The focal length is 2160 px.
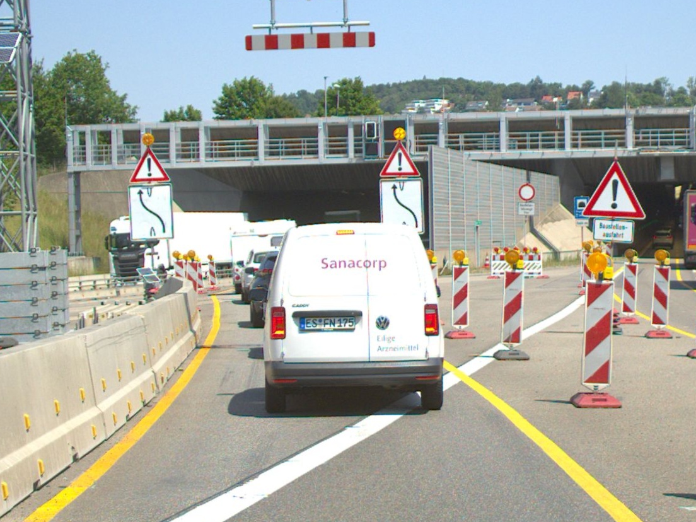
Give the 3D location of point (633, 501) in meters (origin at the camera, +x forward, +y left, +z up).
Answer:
(13.40, -1.78, -1.49)

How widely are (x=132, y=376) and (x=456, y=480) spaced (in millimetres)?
6193

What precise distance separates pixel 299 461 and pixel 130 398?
12.2 ft

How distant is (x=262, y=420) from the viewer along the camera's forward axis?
20142 mm

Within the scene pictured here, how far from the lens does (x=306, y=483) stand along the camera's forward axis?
47.7ft

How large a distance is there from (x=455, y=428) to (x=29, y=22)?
16296mm

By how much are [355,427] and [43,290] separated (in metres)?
13.6

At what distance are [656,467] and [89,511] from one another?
15.0 feet

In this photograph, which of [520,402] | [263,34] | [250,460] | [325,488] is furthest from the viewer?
[263,34]

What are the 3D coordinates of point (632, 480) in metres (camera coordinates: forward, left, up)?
(14.71, -1.95, -1.49)

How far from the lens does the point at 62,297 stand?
31906mm

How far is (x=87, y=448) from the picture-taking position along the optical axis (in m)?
15.9

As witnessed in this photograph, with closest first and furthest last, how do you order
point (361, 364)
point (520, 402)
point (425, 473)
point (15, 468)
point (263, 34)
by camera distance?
point (15, 468) < point (425, 473) < point (361, 364) < point (520, 402) < point (263, 34)

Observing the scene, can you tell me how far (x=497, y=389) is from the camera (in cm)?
2397

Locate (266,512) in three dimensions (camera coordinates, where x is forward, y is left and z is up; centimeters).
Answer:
(1301, 49, -150)

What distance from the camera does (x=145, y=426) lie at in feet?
64.1

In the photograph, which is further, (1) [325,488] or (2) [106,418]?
(2) [106,418]

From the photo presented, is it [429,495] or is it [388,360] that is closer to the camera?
[429,495]

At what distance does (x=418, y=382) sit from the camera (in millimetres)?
19993

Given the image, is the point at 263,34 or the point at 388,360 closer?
the point at 388,360

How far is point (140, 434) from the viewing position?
18.9 meters

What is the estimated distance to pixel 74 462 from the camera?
15031 millimetres

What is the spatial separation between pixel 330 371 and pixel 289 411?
914mm
